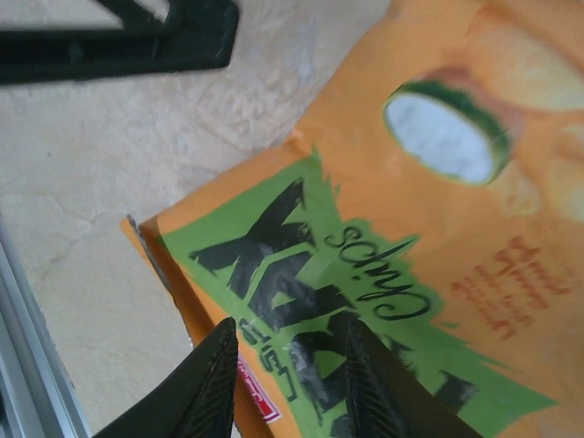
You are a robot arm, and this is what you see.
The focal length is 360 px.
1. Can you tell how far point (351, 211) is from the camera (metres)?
It's 0.113m away.
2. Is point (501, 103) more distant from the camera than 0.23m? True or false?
False.
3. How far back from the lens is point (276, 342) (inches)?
Maybe 4.5in.
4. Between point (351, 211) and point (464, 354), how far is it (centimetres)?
Roughly 5.6cm.
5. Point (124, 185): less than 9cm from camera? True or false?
False.
